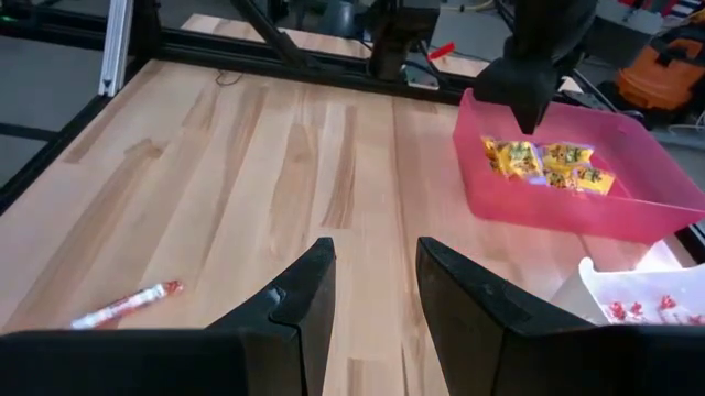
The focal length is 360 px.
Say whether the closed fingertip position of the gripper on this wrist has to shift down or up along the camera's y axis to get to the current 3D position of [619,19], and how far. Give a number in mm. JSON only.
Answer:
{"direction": "up", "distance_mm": 164}

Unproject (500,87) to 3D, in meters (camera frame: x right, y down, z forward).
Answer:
(0.128, -0.093, 0.303)

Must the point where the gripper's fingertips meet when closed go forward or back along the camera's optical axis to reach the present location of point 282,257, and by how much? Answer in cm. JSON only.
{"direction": "forward", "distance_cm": 22.4}

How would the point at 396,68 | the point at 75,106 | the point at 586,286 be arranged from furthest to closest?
the point at 396,68 > the point at 75,106 > the point at 586,286

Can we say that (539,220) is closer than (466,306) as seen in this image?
No

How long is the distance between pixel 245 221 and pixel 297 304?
305 mm

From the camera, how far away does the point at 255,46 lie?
0.56 meters

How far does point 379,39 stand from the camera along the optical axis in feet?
1.69

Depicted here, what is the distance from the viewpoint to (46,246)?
0.996 feet

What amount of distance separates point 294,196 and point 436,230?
0.16m

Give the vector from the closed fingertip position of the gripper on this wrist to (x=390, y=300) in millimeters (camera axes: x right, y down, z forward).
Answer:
(25, 75, 211)

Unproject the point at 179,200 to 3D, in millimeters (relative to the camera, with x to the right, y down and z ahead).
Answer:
(-173, 4, 360)

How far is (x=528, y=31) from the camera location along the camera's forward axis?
31.5 cm

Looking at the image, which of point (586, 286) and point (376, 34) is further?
point (376, 34)

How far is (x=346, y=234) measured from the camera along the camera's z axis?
36.4 centimetres

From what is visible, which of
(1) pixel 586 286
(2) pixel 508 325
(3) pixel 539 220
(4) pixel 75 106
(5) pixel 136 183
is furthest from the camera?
(4) pixel 75 106

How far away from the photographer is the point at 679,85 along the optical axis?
88.96 inches

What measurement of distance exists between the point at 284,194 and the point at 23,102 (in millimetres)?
342

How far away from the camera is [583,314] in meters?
0.27

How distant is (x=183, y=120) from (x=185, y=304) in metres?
0.25

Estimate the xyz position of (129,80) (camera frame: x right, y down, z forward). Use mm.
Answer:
(-305, -160, 490)

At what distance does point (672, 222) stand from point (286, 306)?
48.3 cm

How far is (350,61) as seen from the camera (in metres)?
0.58

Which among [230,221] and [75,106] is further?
[75,106]

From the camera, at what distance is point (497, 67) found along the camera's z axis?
30.8 centimetres

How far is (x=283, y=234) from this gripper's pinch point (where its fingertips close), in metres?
0.26
